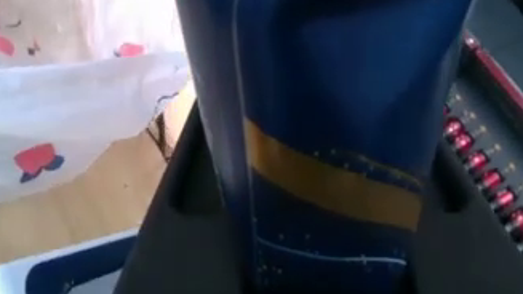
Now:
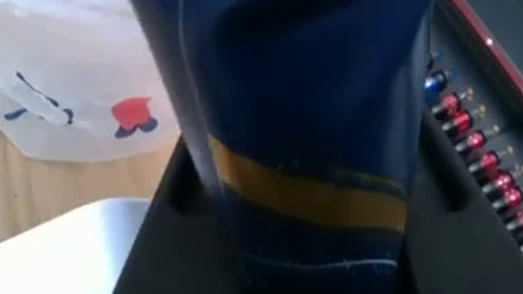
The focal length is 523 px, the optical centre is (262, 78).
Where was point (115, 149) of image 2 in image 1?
[26, 189]
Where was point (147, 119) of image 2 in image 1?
[53, 158]
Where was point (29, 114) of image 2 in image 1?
out of view
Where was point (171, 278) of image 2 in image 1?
on the gripper
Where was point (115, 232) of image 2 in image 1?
out of view
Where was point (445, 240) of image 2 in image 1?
on the gripper
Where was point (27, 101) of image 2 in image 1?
out of view
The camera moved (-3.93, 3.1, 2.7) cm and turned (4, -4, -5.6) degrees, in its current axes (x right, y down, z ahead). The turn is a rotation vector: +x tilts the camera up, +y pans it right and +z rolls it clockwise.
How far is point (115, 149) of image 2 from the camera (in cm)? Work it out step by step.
Match in image 1: (26, 189)
Lens distortion: small
Corrected for the turn = (26, 189) rotated by (-4, 4, 5.6) degrees = (54, 202)
Parallax in x = 54 - 115 = -61 px
Pixels from centre = 54 - 262 = -208 px
Depth = (focal length * move right - pixels from centre * move ahead) / parallax = (523 * (-3.93) - (-208) * 2.7) / (-61) = (-2055.39 - (-561.6)) / (-61) = -1493.79 / (-61) = 24.5 cm
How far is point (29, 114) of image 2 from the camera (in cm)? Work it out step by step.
Match in image 1: out of view, so can't triangulate
Estimated depth ~ 19.1 cm
